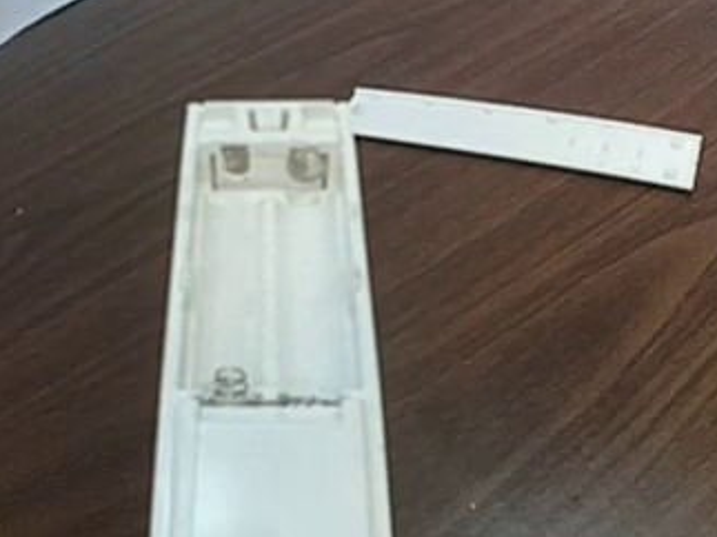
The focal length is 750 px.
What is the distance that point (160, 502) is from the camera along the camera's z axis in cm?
8.6

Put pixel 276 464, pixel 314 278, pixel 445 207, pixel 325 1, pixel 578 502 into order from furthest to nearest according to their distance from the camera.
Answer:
pixel 325 1
pixel 445 207
pixel 578 502
pixel 314 278
pixel 276 464

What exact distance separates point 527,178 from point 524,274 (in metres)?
0.05

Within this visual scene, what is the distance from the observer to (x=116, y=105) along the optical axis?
370mm

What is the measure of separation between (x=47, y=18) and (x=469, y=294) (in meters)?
0.39

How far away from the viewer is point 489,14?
350 millimetres

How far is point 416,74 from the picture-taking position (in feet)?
1.08

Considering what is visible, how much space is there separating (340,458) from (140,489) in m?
0.15

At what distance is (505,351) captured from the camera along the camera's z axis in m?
0.23

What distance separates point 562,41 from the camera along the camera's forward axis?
324mm

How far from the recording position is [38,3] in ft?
1.60

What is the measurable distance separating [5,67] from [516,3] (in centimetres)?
32.4

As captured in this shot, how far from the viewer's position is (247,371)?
0.334 feet

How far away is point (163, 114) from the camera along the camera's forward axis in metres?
0.35

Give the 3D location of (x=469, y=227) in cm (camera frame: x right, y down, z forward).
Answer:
(3.9, -1.4, 26.1)

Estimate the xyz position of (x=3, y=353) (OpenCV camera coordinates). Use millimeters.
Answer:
(-137, 35, 267)

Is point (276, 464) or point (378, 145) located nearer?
point (276, 464)

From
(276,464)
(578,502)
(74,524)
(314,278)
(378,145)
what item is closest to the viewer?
(276,464)

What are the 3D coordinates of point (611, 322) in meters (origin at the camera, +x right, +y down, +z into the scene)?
(0.078, 0.017, 0.223)

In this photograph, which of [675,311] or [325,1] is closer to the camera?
[675,311]

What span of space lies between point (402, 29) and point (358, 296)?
0.28m

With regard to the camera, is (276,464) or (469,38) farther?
(469,38)

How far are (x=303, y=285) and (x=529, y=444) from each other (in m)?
0.12
